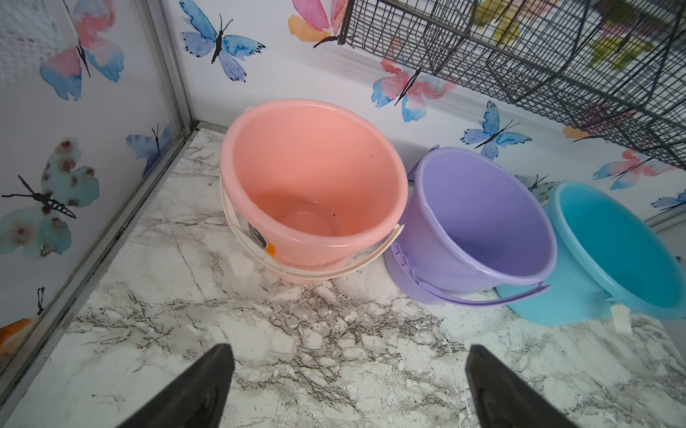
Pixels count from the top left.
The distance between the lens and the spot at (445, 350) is 15 in.
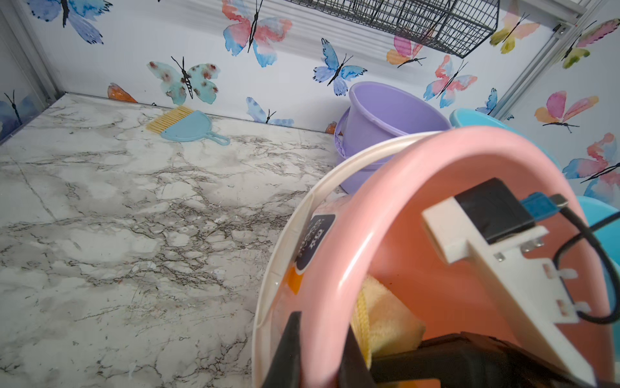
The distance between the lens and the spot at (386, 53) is 22 in.
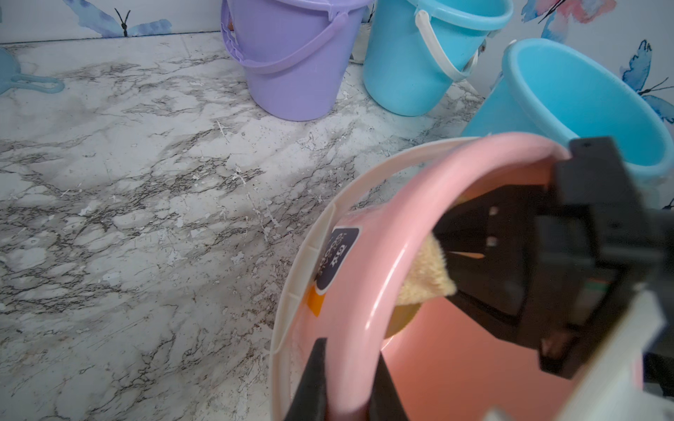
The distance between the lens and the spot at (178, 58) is 16 in.
